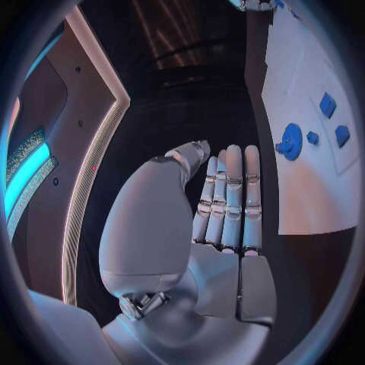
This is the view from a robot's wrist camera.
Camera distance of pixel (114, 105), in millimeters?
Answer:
Pixel (114, 105) sits about 1375 mm away.
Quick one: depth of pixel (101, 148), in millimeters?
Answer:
Somewhere near 1248 mm.
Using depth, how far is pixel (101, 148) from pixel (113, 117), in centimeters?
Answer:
It comes to 49.0 cm.
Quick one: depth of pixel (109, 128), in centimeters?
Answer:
Depth: 133.6 cm.
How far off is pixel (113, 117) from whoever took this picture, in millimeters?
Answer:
Somewhere near 1377 mm.
